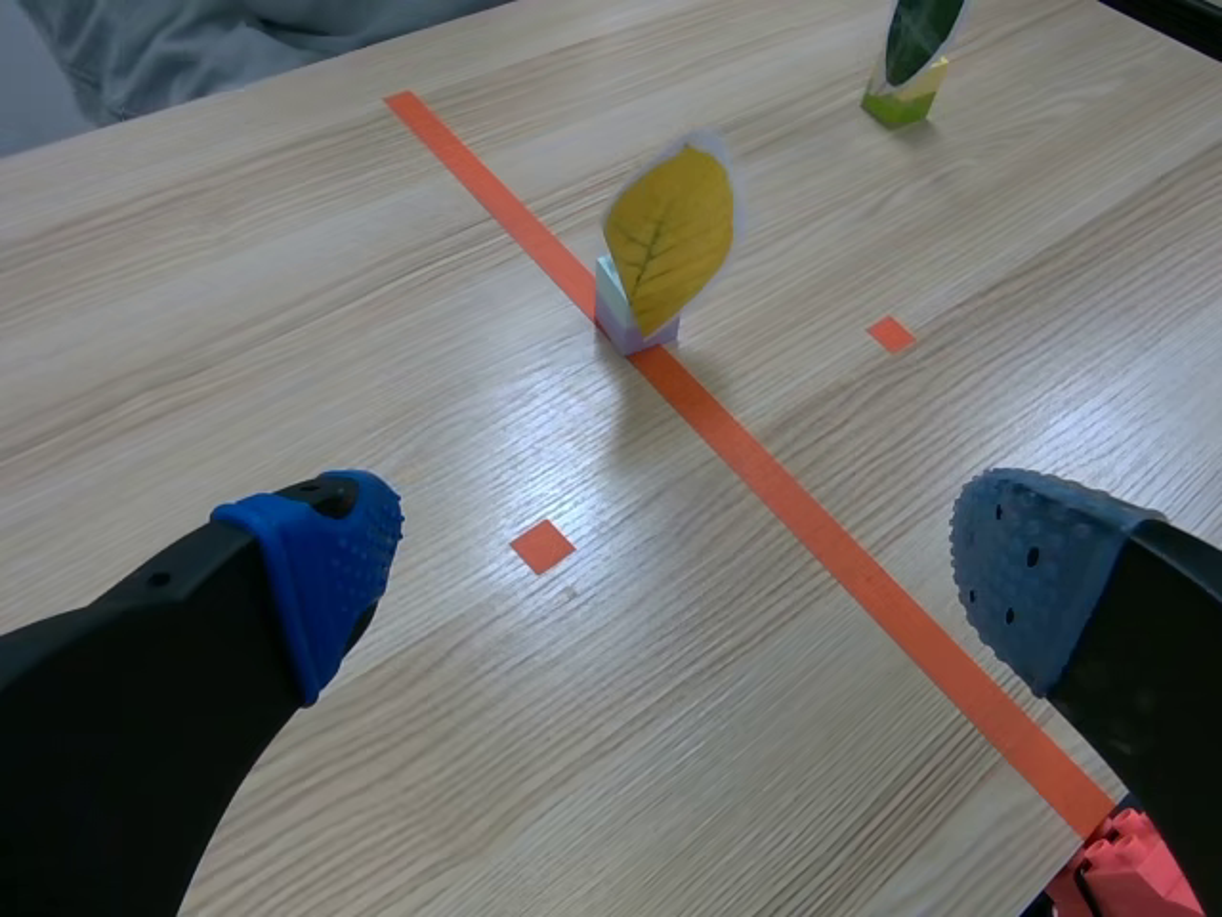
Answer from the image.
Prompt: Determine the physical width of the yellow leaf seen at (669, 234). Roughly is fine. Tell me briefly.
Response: 0.06 m, roughly.

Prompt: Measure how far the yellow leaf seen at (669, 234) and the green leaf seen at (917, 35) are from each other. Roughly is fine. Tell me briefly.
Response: Roughly 0.27 m.

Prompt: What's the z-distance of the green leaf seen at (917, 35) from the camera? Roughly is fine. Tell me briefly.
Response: Somewhere near 0.45 m.

